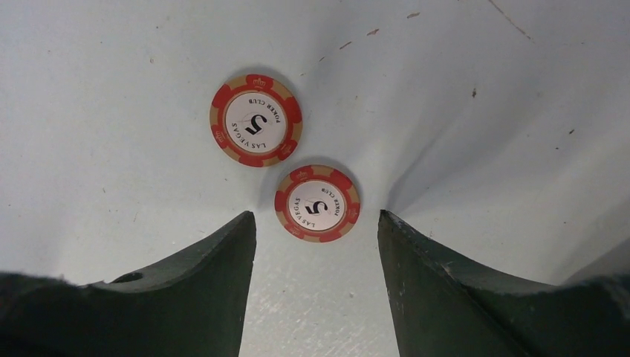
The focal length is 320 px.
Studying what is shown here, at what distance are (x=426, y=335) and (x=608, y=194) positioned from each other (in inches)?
4.68

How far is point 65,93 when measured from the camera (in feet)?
0.458

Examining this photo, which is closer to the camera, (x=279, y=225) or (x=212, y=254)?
(x=212, y=254)

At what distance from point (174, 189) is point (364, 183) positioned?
0.091 meters

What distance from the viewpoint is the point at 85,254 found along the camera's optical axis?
176 millimetres

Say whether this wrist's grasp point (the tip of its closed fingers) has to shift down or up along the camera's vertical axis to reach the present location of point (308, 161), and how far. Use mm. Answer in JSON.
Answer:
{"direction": "up", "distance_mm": 25}

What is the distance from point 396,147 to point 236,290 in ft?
0.279

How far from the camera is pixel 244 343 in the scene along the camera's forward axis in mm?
195

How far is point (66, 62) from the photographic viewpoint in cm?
13.4

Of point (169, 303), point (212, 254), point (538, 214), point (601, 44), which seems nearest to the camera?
point (169, 303)

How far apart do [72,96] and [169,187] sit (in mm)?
57

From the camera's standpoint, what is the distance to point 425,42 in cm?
12.0

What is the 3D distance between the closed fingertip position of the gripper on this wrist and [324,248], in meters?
0.021

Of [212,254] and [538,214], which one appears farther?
[538,214]

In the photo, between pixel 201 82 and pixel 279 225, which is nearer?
pixel 201 82

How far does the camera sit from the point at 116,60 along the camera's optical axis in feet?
0.433

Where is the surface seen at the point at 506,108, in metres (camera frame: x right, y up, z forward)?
(0.076, 0.028, 0.127)

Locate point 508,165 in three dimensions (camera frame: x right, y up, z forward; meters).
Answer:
(0.082, 0.006, 0.136)

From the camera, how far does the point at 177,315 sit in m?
0.065

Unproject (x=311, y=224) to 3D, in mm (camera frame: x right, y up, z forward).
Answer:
(-3, -22, 156)

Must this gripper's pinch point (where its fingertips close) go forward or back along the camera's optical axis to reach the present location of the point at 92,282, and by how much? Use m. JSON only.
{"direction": "forward", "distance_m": 0.040}

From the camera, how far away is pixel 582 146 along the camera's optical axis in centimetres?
13.1

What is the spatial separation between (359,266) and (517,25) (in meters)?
0.123

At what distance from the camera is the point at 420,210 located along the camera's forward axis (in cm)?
14.8

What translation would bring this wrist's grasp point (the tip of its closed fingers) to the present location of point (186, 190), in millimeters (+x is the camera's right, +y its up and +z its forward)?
(-63, 12, 5)

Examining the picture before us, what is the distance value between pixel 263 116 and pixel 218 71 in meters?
0.025

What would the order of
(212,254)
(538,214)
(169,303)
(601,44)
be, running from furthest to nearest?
(538,214)
(601,44)
(212,254)
(169,303)
